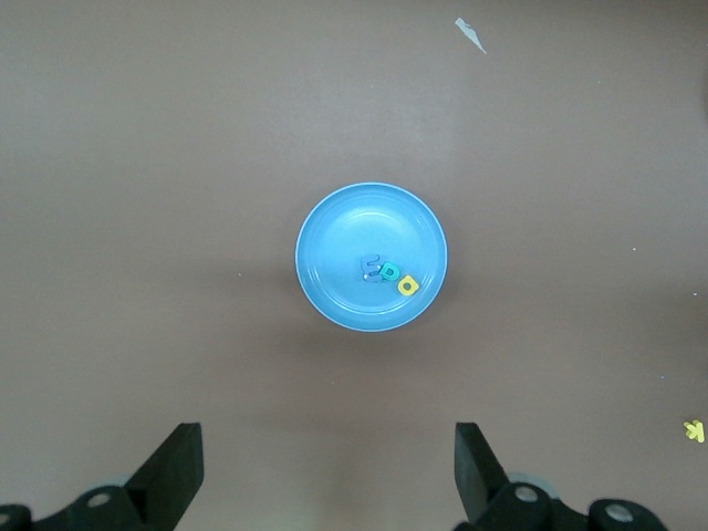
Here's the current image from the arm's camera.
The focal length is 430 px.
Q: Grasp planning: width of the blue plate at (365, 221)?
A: 0.196 metres
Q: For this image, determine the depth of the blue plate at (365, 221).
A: 0.567 metres
